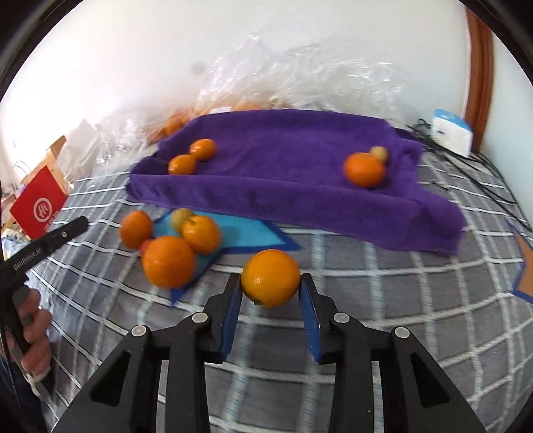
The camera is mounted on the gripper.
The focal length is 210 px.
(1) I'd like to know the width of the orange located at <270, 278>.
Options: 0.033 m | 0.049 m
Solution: 0.033 m
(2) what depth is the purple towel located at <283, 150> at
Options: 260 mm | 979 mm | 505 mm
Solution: 260 mm
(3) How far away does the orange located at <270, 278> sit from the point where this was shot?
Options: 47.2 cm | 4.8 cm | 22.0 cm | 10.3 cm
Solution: 10.3 cm
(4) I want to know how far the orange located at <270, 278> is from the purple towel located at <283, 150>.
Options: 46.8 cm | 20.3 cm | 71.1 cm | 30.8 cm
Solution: 20.3 cm
